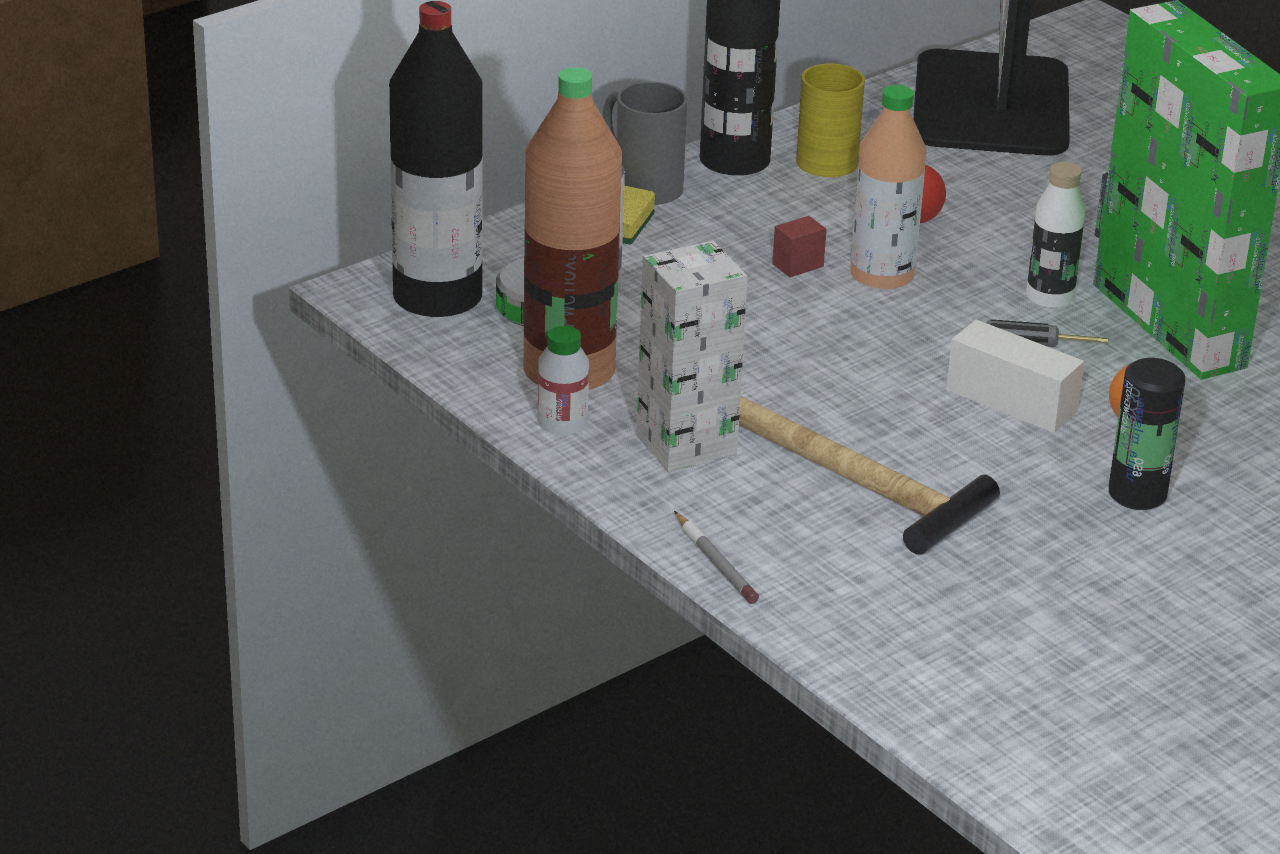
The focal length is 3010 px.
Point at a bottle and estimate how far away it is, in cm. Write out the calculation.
Location: (436, 171)
Edges: (390, 159), (482, 159)
Size in pixels = 482 - 390 = 92 px
Actual size ~ 8.7 cm
Depth = focal length * actual size / size in pixels = 3010 * 8.7 / 92 = 284.6 cm
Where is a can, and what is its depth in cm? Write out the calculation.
Location: (1146, 433)
Edges: (1134, 509), (1158, 358)
Size in pixels = sqrt((1158 - 1134)**2 + (509 - 358)**2) = 153 px
Actual size ~ 14.1 cm
Depth = focal length * actual size / size in pixels = 3010 * 14.1 / 153 = 277.4 cm
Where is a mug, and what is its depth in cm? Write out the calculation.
Location: (651, 136)
Edges: (645, 82), (645, 189)
Size in pixels = 189 - 82 = 107 px
Actual size ~ 11.4 cm
Depth = focal length * actual size / size in pixels = 3010 * 11.4 / 107 = 320.7 cm
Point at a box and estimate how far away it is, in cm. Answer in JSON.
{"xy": [1190, 188], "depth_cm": 282.9}
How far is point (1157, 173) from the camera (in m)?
2.87
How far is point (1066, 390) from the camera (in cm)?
279.0
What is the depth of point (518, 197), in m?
3.29
